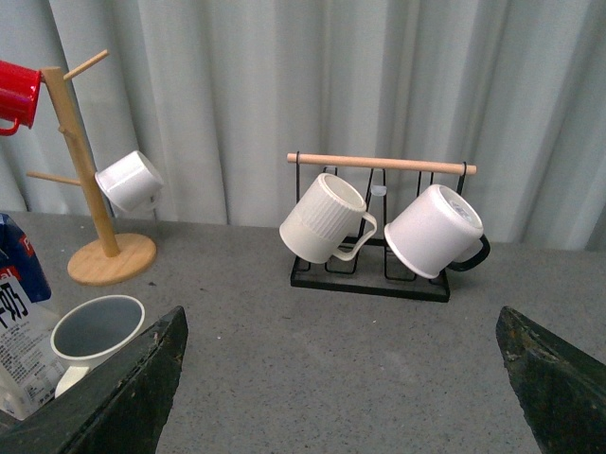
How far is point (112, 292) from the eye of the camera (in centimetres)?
54.0

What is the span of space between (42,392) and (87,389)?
38.2cm

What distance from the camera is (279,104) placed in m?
0.570

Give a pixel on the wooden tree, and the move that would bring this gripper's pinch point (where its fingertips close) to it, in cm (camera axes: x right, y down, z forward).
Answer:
[90, 189], offset (-31.2, -8.2, 43.4)

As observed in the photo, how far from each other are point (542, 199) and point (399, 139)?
27.3 centimetres

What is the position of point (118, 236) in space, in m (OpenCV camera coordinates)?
(-0.320, 0.009, 0.649)

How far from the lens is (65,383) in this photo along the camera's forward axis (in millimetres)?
315

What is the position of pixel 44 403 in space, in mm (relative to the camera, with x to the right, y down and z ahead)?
(-253, 168, 364)

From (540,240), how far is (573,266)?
0.295 ft

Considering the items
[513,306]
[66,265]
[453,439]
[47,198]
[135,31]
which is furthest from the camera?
[47,198]

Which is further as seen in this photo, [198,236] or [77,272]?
[198,236]

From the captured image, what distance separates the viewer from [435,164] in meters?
0.489

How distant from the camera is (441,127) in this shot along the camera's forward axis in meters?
0.585

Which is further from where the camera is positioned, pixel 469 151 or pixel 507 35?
pixel 469 151

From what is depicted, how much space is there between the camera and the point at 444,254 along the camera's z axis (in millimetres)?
456

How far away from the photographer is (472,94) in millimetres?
558

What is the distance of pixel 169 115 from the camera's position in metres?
0.590

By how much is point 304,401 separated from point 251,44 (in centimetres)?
47.4
